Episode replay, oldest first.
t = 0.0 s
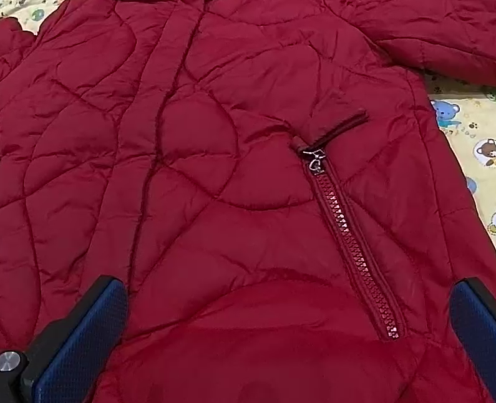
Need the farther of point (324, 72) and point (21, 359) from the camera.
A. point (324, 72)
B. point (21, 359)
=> A. point (324, 72)
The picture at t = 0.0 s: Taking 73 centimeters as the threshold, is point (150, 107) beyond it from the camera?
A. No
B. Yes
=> A. No
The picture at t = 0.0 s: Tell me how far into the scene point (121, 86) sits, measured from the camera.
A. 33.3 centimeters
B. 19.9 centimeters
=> A. 33.3 centimeters
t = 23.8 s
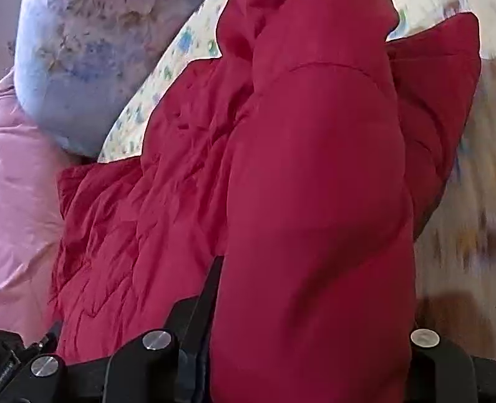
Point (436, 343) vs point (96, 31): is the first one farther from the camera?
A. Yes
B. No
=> B. No
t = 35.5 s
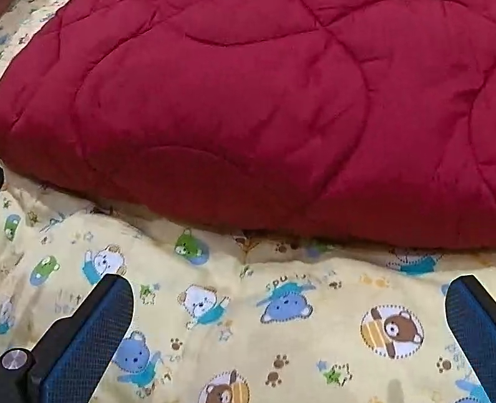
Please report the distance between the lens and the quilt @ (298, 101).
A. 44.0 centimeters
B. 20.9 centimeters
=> B. 20.9 centimeters
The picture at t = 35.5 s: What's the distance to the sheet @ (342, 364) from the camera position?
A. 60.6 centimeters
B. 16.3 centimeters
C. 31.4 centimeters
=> B. 16.3 centimeters
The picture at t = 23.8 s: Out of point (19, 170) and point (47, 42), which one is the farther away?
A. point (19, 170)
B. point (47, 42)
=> A. point (19, 170)
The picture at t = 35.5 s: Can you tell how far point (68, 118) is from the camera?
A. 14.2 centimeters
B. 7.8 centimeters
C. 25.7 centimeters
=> C. 25.7 centimeters
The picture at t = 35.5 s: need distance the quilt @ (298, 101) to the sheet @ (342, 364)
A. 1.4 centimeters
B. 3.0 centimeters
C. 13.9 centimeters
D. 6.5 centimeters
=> C. 13.9 centimeters
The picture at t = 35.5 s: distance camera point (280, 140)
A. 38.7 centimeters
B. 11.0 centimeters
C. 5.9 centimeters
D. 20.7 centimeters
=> D. 20.7 centimeters
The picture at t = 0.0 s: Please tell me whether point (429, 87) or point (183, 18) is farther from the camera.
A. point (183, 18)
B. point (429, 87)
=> A. point (183, 18)
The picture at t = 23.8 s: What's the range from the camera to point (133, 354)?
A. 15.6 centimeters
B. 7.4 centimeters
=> B. 7.4 centimeters
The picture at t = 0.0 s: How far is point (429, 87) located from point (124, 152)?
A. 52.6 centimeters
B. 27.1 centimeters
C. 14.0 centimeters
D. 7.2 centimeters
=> B. 27.1 centimeters
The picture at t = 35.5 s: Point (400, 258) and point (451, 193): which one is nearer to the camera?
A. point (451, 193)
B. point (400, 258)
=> A. point (451, 193)
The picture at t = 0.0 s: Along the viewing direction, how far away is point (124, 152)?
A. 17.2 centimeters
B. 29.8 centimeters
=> B. 29.8 centimeters
